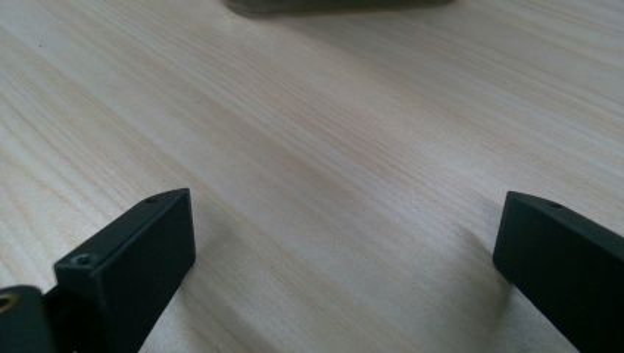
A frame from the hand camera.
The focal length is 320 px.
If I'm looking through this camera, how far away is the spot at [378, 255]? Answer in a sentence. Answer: From the lens, the spot at [378, 255] is about 9.7 cm away.
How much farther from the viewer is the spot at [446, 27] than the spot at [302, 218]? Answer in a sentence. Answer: The spot at [446, 27] is more remote from the camera than the spot at [302, 218] by 4.4 cm.
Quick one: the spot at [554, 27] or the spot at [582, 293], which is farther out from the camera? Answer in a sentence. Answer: Of the spot at [582, 293] and the spot at [554, 27], the one with the larger depth is the spot at [554, 27].
